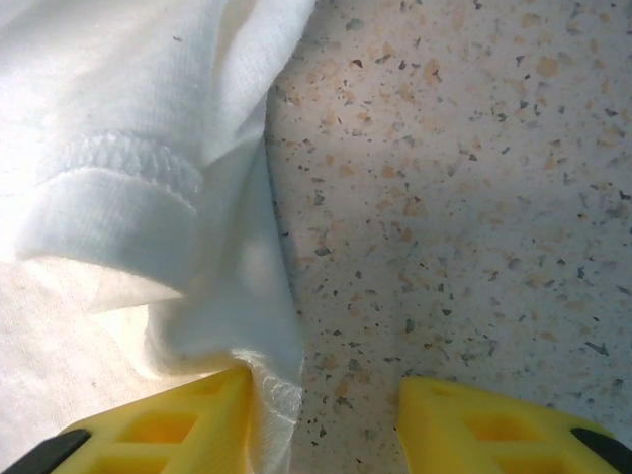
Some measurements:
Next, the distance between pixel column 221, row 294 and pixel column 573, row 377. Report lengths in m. About 0.080 meters apart.
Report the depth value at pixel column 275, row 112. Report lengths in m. Pixel column 275, row 112 sits about 0.089 meters away.
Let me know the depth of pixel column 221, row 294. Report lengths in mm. Roughly 84 millimeters.
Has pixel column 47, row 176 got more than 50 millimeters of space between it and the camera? yes
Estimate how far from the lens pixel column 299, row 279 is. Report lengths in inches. It's 3.6 inches away.
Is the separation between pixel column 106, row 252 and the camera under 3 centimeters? no
